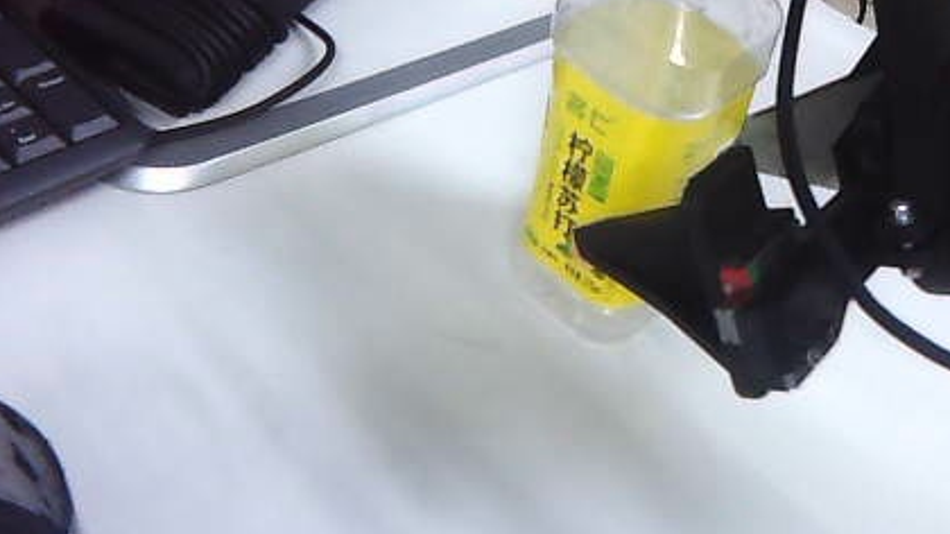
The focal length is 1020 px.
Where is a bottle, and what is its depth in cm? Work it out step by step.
Position in the image: (666, 23)
Opposite edges: (553, 33), (744, 115)
Size in the image = sqrt((744 - 553)^2 + (115 - 33)^2) = 208 px
True size ≈ 6.0 cm
Distance = focal length * true size / size in the image = 1020 * 6.0 / 208 = 29.4 cm
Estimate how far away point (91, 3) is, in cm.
38.9
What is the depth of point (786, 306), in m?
0.240
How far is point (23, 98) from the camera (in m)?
0.361
